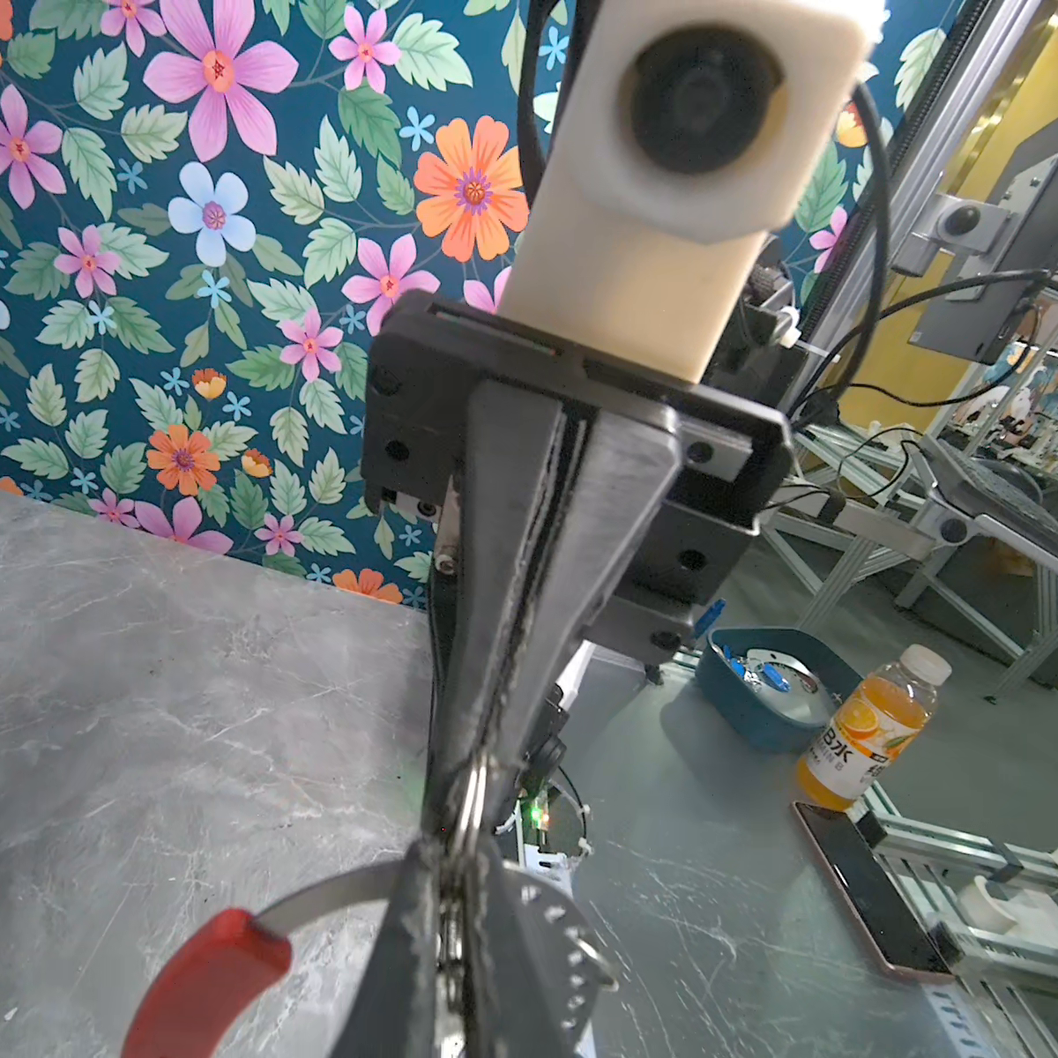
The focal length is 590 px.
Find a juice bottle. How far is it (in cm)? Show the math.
Location: (887, 711)
Endpoints: (809, 801), (936, 654)
Size in pixels = sqrt((936 - 809)^2 + (801 - 654)^2) = 194 px
Physical size: about 20.2 cm
Distance = focal length * physical size / size in pixels = 590 * 20.2 / 194 = 61.4 cm
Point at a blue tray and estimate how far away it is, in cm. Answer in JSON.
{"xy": [769, 733], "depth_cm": 70.6}
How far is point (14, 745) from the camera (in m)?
0.450
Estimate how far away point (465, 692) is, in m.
0.101
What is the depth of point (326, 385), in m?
0.691
